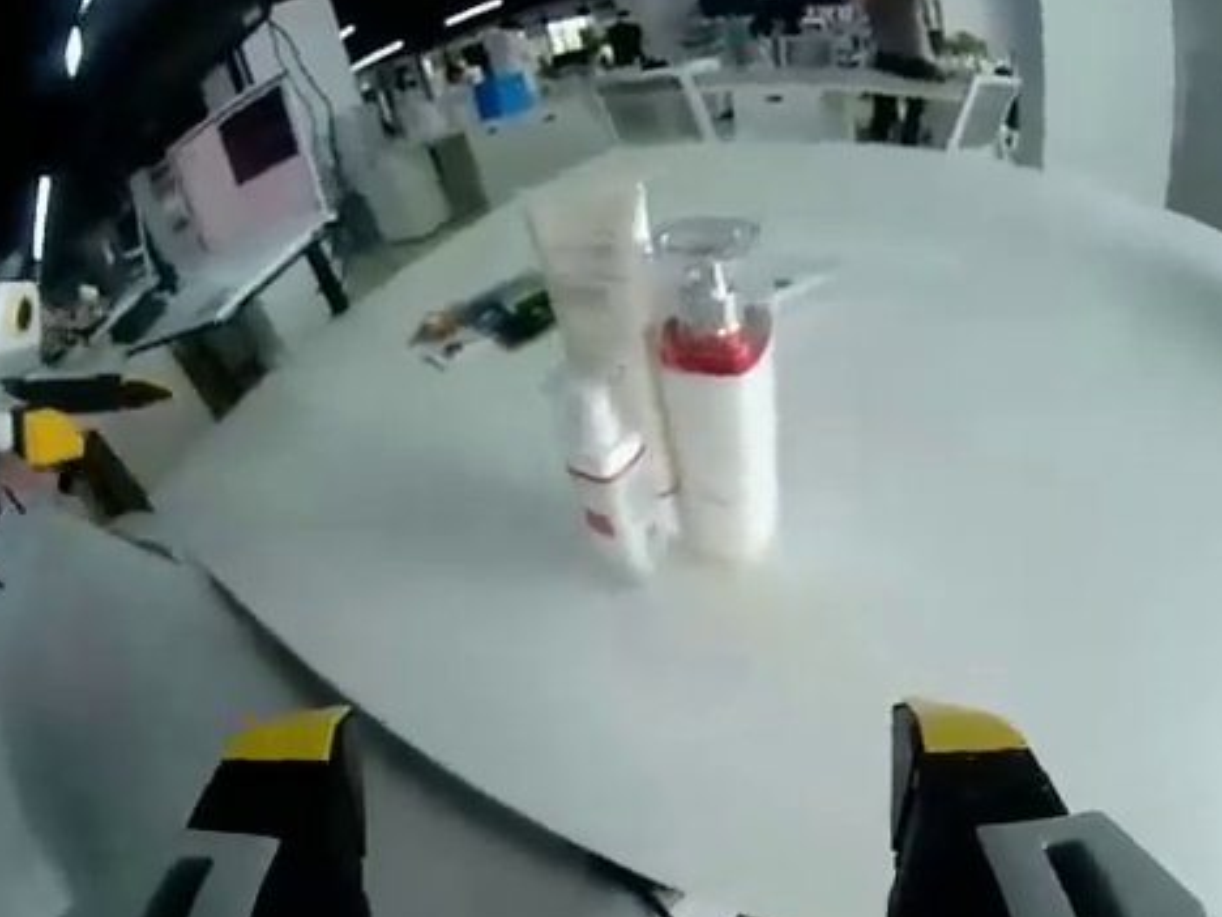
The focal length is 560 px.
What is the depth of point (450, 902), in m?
0.177
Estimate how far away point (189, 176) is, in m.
0.617
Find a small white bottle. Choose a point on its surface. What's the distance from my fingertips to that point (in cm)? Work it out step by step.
Where the fingertips would meet: at (669, 701), depth ~ 12.8 cm
Small white bottle: at (607, 453), depth ~ 22.1 cm
Ahead = object depth - fingertip depth = 22.1 - 12.8 = 9.3 cm
Right of the fingertips ~ -1.8 cm
Down from the fingertips ~ -6.4 cm
Distance = sqrt(ahead**2 + right**2 + down**2) = sqrt(9.3**2 + (-1.8)**2 + (-6.4)**2) = 11.4 cm
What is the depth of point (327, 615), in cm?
31.0
